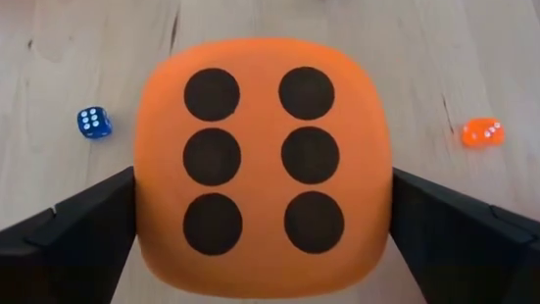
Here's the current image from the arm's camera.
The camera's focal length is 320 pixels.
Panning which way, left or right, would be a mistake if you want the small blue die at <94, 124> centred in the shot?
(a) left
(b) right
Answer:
b
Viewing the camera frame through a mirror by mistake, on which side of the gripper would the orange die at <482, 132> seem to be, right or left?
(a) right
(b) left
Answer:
b
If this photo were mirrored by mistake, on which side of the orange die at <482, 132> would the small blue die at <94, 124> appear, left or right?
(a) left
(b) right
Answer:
b
